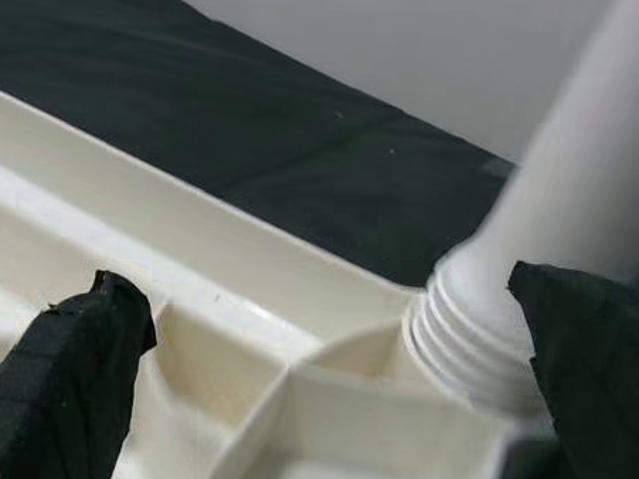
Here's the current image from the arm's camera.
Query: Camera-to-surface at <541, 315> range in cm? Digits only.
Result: 9.9
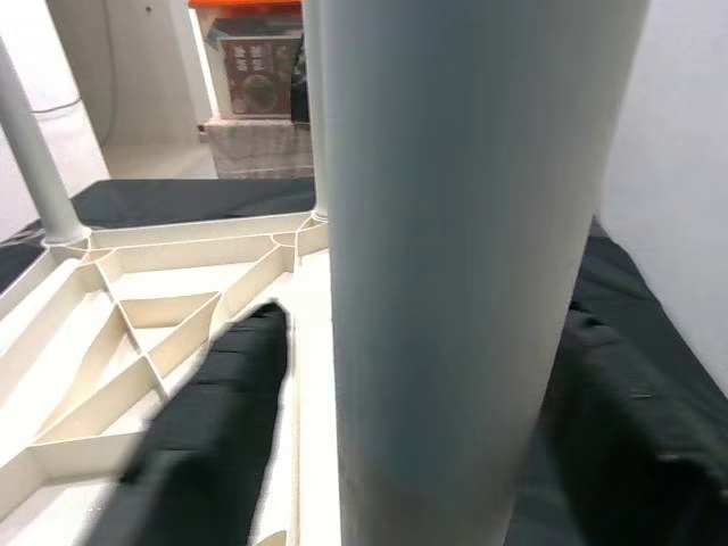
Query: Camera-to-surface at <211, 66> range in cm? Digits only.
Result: 103.4
